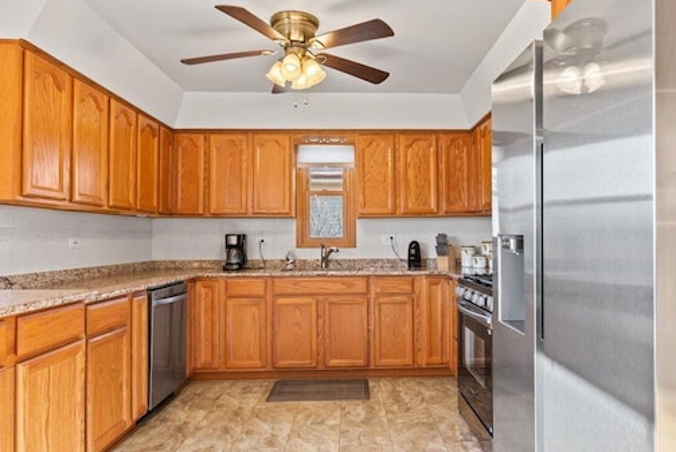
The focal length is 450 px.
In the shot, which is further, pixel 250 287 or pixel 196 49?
pixel 250 287

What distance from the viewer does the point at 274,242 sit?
4658 mm

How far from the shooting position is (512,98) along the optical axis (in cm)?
154

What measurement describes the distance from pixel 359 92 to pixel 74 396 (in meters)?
3.25

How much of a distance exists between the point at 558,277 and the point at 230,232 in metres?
3.86

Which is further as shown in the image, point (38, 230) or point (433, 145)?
point (433, 145)

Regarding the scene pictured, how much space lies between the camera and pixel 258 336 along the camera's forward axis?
4.03 meters

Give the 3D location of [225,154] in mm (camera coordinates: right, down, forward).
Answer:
(-1070, -687, 4437)

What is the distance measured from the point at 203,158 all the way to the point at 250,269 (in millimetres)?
1159

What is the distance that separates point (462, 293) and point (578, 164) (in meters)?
2.00

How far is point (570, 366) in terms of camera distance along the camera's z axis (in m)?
1.15

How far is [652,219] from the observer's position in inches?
32.5

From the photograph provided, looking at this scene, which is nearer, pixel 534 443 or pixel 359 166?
pixel 534 443

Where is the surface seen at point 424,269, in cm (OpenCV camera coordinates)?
(81, 41, 414)

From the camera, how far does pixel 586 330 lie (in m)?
1.06

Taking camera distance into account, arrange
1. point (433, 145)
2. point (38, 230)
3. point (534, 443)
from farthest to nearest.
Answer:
point (433, 145) → point (38, 230) → point (534, 443)

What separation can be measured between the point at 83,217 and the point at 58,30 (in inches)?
54.7

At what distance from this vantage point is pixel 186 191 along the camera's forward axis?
4437 millimetres

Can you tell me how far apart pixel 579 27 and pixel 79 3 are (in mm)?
2742

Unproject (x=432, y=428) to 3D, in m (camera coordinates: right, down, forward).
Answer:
(0.61, 1.31, 2.86)

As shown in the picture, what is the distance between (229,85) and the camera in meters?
4.17

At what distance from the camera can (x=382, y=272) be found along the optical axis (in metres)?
3.97

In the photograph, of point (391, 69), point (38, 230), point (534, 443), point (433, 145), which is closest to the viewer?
point (534, 443)
